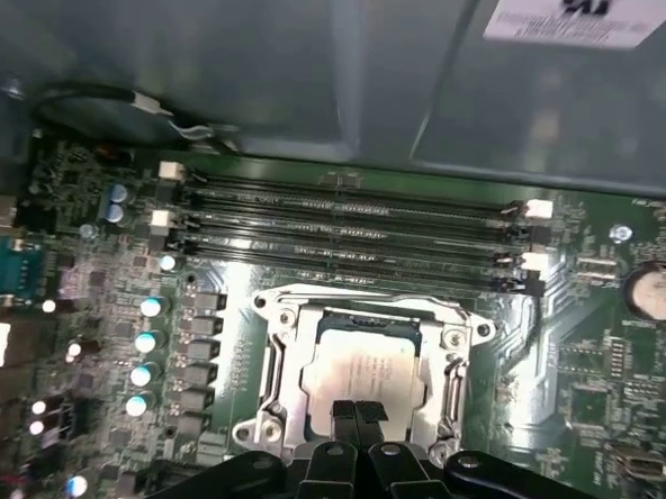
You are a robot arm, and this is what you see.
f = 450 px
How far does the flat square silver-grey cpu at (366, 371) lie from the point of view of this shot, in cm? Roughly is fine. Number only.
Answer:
18
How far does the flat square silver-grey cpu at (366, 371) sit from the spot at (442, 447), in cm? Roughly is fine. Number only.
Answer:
4
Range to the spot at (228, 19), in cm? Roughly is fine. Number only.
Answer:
10
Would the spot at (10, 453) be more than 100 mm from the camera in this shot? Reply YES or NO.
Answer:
YES
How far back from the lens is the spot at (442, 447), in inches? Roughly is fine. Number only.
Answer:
7
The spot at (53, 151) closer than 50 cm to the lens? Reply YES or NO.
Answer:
YES
